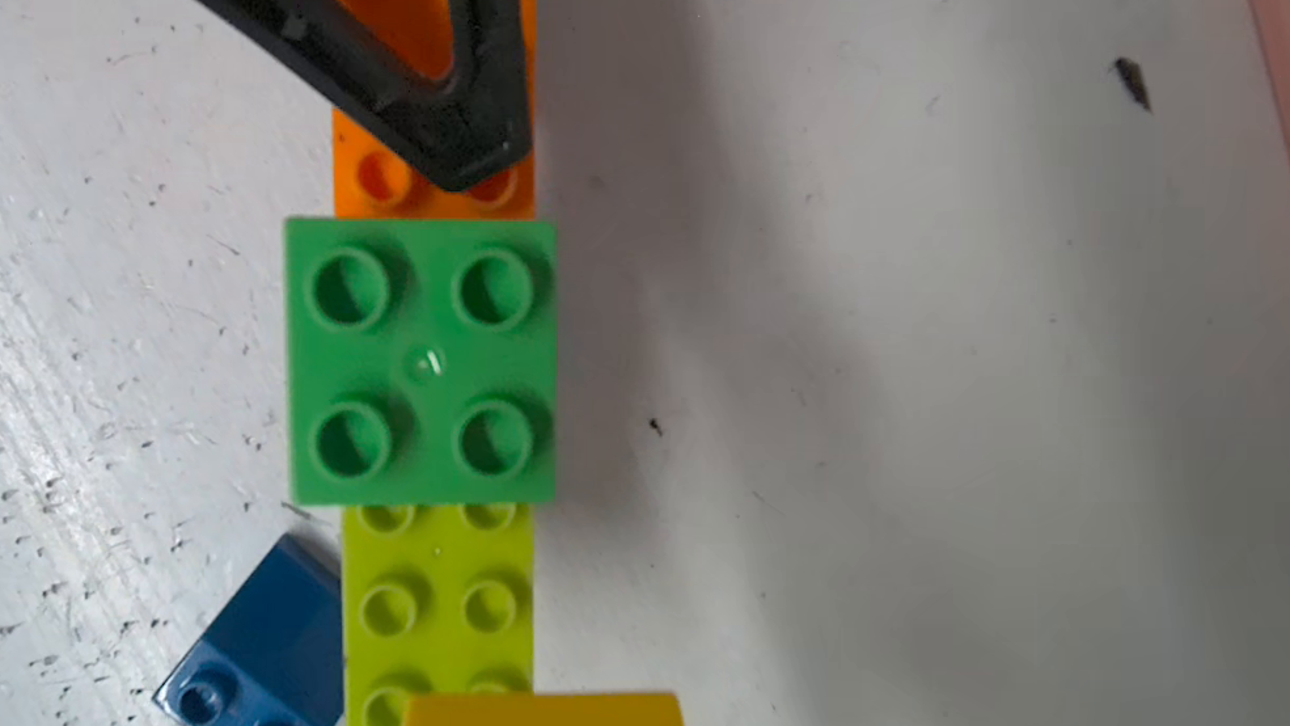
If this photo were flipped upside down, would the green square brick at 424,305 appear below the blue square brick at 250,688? yes
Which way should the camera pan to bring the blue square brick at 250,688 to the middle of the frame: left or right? left
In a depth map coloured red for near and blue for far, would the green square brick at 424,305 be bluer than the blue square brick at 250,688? no
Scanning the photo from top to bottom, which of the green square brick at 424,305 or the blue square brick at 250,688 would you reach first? the green square brick
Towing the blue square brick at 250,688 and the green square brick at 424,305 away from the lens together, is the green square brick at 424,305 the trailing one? yes
